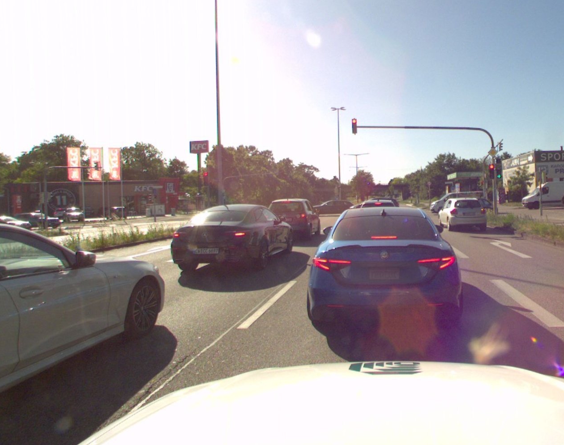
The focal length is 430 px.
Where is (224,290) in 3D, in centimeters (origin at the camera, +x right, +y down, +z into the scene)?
(-87, 112, 792)

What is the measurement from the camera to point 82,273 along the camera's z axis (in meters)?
4.55

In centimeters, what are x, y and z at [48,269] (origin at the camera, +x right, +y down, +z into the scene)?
(-187, 37, 421)

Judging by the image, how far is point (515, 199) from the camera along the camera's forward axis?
4906 centimetres

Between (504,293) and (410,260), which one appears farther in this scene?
(504,293)

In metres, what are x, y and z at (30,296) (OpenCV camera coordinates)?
(-1.86, 0.55, 3.94)

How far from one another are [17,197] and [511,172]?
65.1m

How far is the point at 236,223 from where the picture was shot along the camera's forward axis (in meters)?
9.35

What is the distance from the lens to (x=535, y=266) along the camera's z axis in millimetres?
8586

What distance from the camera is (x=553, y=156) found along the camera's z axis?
157 ft

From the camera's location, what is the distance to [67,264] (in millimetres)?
4655

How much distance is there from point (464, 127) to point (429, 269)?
21015 millimetres

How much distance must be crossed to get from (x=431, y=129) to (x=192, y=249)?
18317 mm

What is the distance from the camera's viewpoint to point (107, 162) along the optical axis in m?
59.7

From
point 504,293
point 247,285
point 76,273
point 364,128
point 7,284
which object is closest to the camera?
point 7,284

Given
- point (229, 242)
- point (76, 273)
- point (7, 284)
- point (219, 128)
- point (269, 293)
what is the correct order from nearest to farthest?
point (7, 284)
point (76, 273)
point (269, 293)
point (229, 242)
point (219, 128)

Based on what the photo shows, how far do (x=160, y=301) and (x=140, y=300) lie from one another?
45 centimetres

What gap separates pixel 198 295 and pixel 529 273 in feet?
20.2

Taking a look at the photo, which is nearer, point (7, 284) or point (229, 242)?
point (7, 284)

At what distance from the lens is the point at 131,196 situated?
80.2 meters

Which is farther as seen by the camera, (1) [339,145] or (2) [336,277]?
(1) [339,145]

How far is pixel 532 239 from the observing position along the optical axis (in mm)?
14018

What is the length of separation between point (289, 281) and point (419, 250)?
4.05 metres
